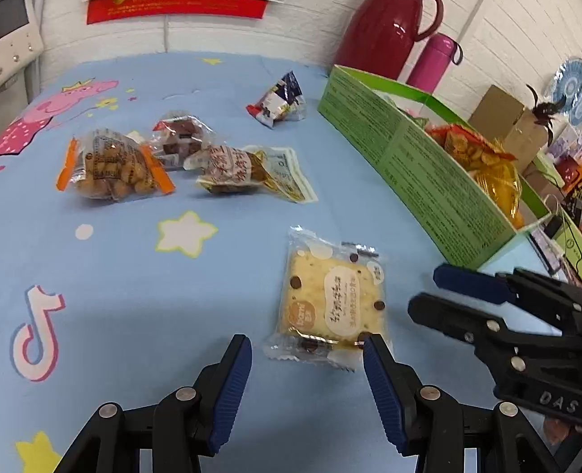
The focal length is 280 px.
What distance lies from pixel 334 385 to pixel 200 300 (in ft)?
0.280

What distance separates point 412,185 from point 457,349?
15.1cm

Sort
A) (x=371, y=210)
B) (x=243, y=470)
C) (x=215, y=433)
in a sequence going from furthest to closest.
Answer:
1. (x=371, y=210)
2. (x=243, y=470)
3. (x=215, y=433)

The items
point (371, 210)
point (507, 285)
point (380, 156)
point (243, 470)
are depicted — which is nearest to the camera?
point (243, 470)

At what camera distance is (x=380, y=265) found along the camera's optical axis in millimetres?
191

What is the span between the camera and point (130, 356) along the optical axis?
112mm

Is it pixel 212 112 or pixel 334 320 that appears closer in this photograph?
pixel 334 320

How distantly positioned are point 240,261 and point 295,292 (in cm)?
4.1

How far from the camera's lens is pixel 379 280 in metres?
0.165

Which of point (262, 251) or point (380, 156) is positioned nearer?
point (262, 251)

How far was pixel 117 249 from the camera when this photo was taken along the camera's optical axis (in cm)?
14.7

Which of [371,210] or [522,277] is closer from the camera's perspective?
[522,277]

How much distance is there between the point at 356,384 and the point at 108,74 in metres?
0.536

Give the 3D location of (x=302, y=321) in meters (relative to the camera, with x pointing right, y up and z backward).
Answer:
(0.005, -0.043, -0.133)

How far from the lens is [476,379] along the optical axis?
0.146 meters

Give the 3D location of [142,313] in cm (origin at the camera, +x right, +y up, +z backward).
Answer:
(-8.0, -3.8, -12.8)

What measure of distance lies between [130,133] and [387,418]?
29.2 centimetres

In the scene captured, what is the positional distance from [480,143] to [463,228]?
0.076m

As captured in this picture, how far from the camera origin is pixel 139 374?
0.353ft

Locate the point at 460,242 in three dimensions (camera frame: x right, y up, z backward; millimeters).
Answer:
(142, -2, -202)

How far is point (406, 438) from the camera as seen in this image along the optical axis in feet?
0.177

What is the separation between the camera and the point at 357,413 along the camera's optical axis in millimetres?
120

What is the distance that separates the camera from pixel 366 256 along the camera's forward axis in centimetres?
18.4
